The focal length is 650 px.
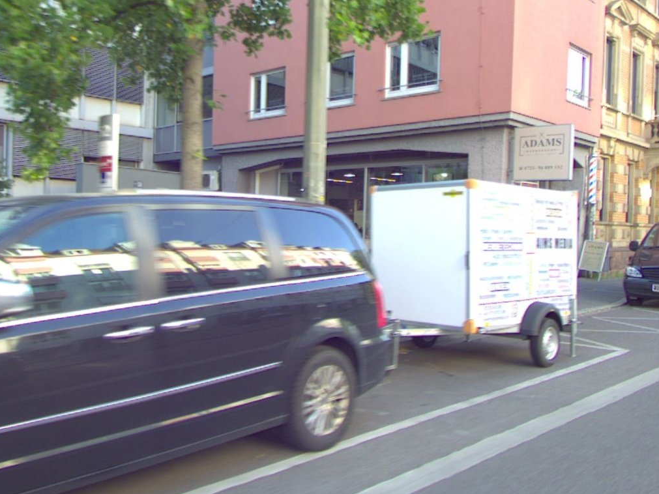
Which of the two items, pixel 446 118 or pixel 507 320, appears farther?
pixel 446 118

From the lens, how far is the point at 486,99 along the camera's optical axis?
1686 centimetres

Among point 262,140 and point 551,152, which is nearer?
point 551,152

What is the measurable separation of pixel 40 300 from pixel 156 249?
66cm

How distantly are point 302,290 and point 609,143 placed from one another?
2016cm

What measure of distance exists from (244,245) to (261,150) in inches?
729

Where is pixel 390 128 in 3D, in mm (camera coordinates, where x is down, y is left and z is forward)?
(-3191, -1621, 18661)

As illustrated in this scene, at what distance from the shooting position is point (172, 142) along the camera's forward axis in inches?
1015

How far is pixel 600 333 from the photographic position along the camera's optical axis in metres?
10.7

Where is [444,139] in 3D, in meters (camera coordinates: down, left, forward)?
(-2.74, -2.95, 17.87)

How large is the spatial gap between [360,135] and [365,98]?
1015mm

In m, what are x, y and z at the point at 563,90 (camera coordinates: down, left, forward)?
(-4.04, -6.07, 18.61)

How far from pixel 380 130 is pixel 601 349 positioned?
1082 cm

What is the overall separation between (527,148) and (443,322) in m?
10.4

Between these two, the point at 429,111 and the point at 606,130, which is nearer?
the point at 429,111

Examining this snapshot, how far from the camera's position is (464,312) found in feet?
24.0

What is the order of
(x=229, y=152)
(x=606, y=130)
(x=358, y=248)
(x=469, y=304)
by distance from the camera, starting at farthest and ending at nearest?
(x=229, y=152) → (x=606, y=130) → (x=469, y=304) → (x=358, y=248)

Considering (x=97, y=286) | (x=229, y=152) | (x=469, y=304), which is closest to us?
(x=97, y=286)

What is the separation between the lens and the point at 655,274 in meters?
14.8

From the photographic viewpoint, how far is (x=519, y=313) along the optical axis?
7855 mm

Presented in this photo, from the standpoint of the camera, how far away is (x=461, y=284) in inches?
288

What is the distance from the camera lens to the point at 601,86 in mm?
20763

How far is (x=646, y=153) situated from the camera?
978 inches
